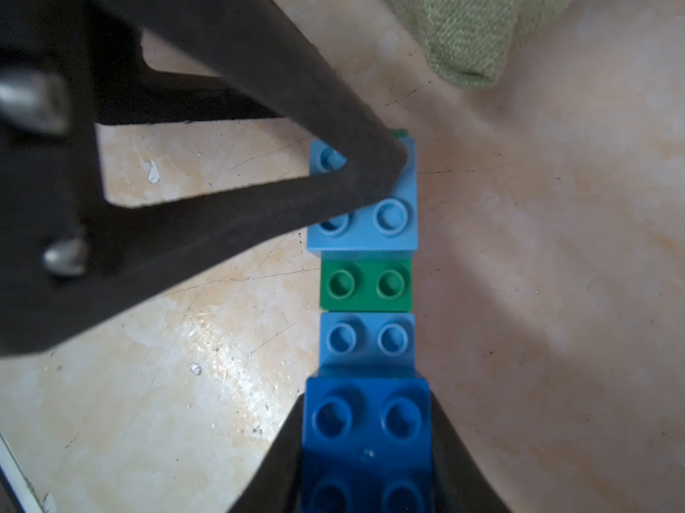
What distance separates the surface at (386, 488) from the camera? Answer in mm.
72
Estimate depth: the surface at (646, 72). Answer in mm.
178
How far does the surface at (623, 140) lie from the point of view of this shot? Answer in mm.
172
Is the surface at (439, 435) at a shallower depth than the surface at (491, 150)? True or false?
true
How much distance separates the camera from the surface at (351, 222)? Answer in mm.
88
